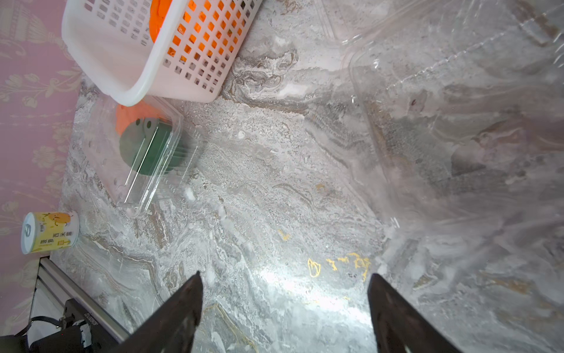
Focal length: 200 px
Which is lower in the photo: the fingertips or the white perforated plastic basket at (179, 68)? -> the fingertips
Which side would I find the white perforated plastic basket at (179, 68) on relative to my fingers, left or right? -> left
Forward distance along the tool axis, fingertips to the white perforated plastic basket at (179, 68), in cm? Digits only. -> 15.9
